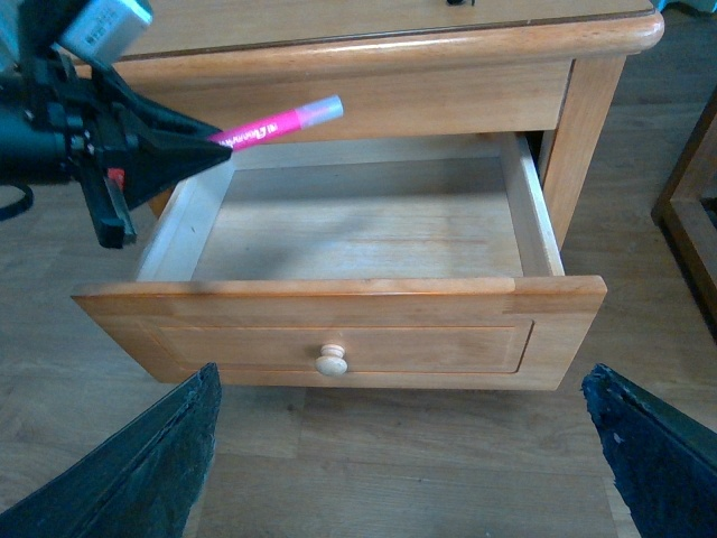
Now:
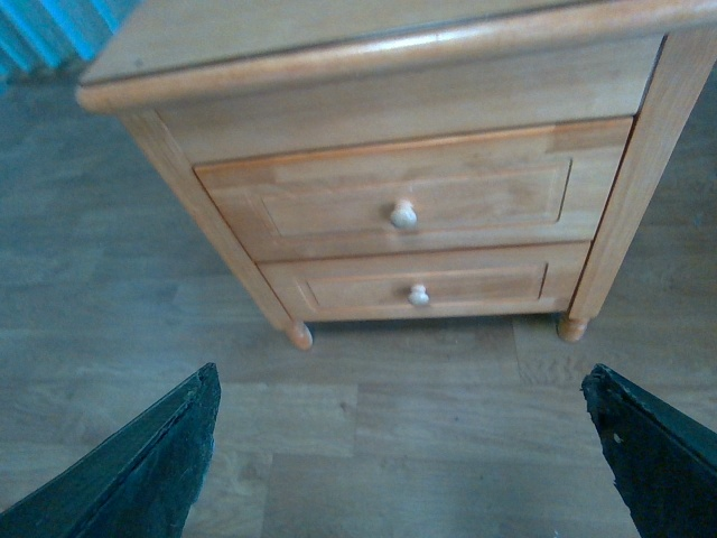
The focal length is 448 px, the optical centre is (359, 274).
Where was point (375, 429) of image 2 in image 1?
[320, 432]
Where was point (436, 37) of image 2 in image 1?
[378, 44]
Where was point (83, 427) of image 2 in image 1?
[19, 424]
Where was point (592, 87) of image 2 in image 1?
[515, 102]
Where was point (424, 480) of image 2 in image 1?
[363, 482]
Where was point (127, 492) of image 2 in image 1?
on the gripper
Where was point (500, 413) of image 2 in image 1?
[441, 419]
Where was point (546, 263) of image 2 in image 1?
hidden
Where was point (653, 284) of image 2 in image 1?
hidden
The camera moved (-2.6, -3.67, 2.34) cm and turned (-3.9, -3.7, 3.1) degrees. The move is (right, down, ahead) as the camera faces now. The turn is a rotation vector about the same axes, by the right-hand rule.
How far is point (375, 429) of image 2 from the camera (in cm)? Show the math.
Match in image 1: (320, 432)
Lens distortion: small
Corrected for the turn = (320, 432) rotated by (3.9, 3.7, -3.1) degrees = (357, 399)
Parallax in y = 399 - 429 = -30 px
Pixels from centre = 399 - 274 = 125 px
Depth = (focal length * move down - pixels from centre * move ahead) / parallax = (448 * (-3.67) - 125 * 2.34) / (-30) = (-1644.16 - 292.5) / (-30) = -1936.66 / (-30) = 64.6 cm
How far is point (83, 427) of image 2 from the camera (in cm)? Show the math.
Match in image 1: (19, 424)
Lens distortion: small
Corrected for the turn = (19, 424) rotated by (3.9, 3.7, -3.1) degrees = (76, 401)
Parallax in y = 401 - 427 = -26 px
Pixels from centre = 401 - 274 = 127 px
Depth = (focal length * move down - pixels from centre * move ahead) / parallax = (448 * (-3.67) - 127 * 2.34) / (-26) = (-1644.16 - 297.18) / (-26) = -1941.34 / (-26) = 74.7 cm
